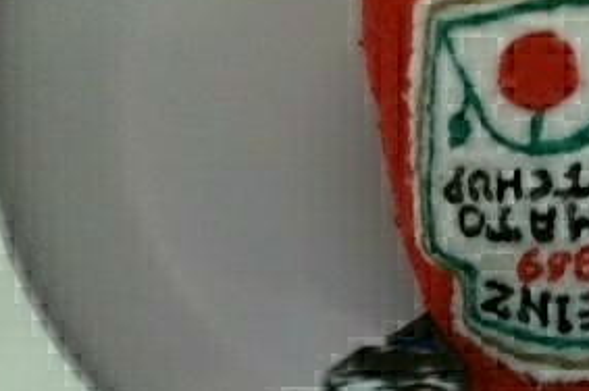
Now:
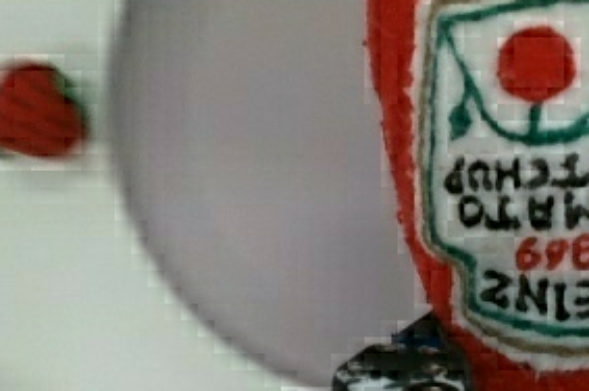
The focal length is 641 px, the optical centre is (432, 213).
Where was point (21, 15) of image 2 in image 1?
out of view
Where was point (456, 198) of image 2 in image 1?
moved
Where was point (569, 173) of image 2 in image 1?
moved
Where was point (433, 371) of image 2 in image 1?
on the gripper
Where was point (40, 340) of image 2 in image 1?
out of view
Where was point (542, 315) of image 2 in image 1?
moved
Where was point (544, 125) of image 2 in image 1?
moved
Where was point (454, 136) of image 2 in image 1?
moved
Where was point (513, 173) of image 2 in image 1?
moved
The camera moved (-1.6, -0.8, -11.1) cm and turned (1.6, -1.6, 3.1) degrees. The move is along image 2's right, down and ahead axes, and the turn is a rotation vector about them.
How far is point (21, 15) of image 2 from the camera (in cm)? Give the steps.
Same point in image 1: out of view, so can't triangulate
Depth by eye ≈ 27.3 cm
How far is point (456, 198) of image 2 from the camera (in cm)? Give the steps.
Same point in image 1: it moved, so can't triangulate
Depth by eye ≈ 13.1 cm
